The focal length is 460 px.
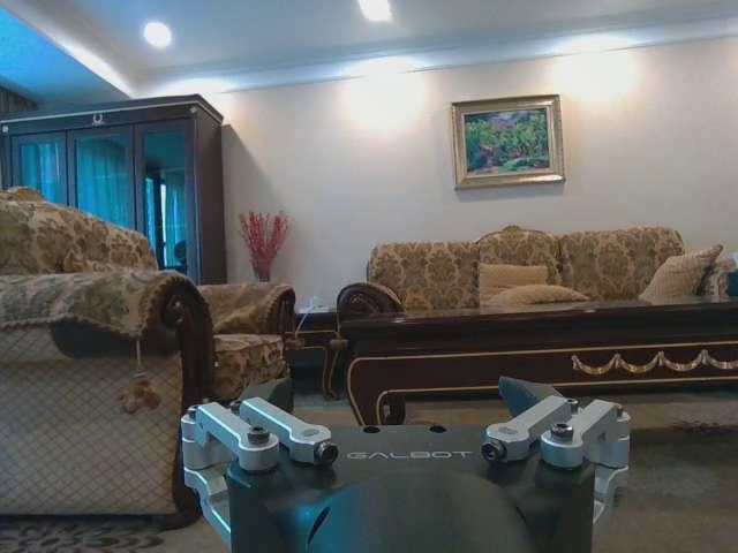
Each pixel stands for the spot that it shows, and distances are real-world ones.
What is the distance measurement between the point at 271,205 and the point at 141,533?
8.716 ft

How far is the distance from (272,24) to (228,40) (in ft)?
1.266

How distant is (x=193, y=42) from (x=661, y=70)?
3400 millimetres

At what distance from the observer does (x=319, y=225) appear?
3.457m

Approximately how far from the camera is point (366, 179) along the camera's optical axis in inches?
135.50

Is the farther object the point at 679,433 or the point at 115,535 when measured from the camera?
the point at 679,433

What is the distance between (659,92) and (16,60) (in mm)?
4460

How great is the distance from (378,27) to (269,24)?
0.773m

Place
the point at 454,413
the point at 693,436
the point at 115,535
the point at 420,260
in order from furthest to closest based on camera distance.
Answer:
the point at 420,260 > the point at 454,413 > the point at 693,436 > the point at 115,535

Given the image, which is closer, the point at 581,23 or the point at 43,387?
the point at 43,387

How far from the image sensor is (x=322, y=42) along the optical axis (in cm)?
339.8

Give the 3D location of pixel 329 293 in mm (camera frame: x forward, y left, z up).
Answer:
(3405, 335, -68)

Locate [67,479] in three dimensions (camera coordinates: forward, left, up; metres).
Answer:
(1.150, 0.784, -0.499)

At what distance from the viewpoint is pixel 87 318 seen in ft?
3.319

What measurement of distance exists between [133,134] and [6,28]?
835mm

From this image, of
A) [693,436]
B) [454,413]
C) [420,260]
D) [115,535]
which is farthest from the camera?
[420,260]

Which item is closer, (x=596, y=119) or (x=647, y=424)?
(x=647, y=424)

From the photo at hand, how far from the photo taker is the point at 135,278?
3.529 feet

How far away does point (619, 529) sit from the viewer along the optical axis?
105.7cm

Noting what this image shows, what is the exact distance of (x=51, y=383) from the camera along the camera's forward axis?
116.5cm

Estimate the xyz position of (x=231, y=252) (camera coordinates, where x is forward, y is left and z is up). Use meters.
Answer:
(3.527, 1.110, 0.244)

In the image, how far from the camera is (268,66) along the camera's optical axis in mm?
3548

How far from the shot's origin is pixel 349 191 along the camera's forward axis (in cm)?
345.0
